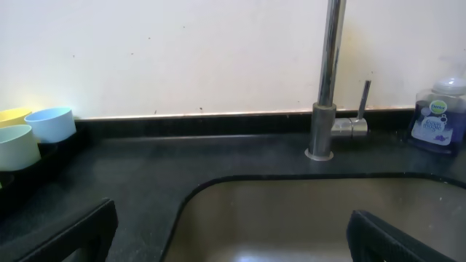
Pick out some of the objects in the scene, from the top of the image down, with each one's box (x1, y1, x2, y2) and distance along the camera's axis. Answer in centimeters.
- chrome faucet: [305, 0, 371, 161]; 39.0 cm
- light blue cup: [24, 107, 76, 143]; 44.7 cm
- pale green cup: [0, 124, 41, 171]; 37.6 cm
- black tray: [0, 127, 90, 219]; 35.2 cm
- sink basin: [164, 178, 466, 262]; 38.6 cm

